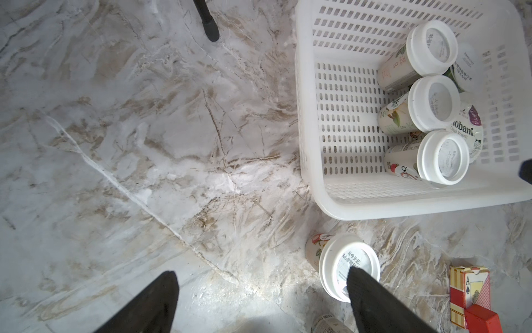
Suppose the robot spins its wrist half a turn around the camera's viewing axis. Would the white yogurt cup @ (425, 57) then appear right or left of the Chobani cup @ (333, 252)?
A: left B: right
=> A
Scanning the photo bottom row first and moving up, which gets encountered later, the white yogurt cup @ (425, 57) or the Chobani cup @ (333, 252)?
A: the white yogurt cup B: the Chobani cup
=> A
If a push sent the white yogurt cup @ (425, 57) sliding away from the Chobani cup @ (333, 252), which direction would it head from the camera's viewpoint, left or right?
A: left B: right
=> B
